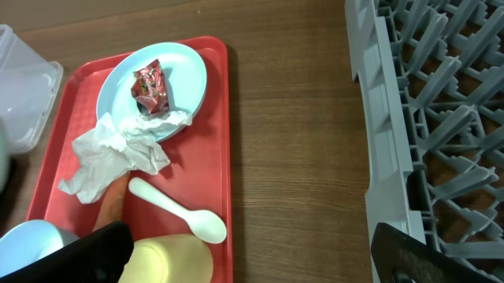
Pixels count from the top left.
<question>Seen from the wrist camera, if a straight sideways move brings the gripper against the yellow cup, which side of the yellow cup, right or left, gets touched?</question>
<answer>right</answer>
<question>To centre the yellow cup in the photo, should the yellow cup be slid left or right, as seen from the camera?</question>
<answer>right</answer>
